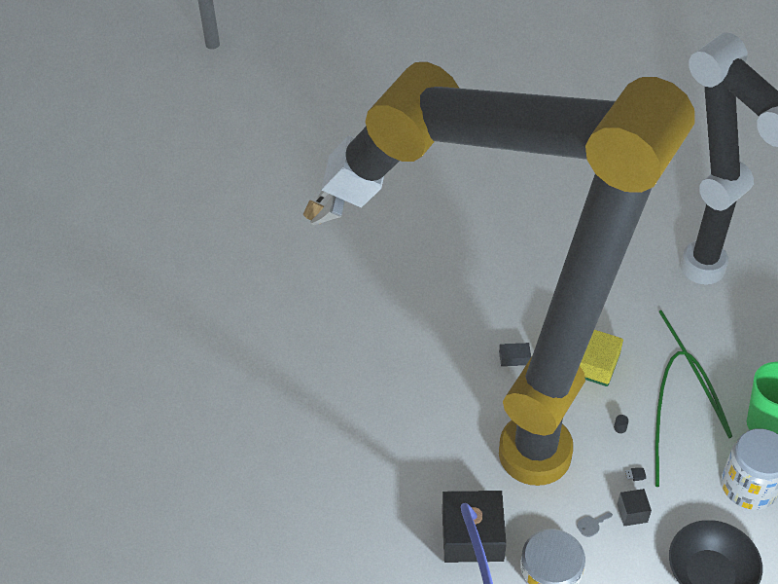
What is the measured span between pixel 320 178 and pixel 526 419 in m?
0.695

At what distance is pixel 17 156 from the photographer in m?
2.160

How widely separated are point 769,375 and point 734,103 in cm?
39.4

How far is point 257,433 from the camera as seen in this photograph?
177.9 centimetres

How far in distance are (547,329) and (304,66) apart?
1.017 metres

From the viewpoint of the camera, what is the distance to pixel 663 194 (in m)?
2.074

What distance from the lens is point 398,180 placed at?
2105 mm

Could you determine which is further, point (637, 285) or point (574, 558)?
point (637, 285)

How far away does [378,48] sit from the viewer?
2.334 metres

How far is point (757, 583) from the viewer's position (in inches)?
62.09

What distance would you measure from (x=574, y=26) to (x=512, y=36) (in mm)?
126

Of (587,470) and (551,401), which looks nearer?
(551,401)

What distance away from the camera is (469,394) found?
181.6 cm

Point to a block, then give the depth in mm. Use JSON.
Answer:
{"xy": [634, 507], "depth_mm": 1652}

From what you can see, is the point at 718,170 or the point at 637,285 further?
the point at 637,285

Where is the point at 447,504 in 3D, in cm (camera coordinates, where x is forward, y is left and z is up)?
(163.7, -8.0, -29.0)

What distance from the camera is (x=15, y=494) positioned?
1.720m

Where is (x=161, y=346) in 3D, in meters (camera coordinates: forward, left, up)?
(1.884, 0.357, -0.085)
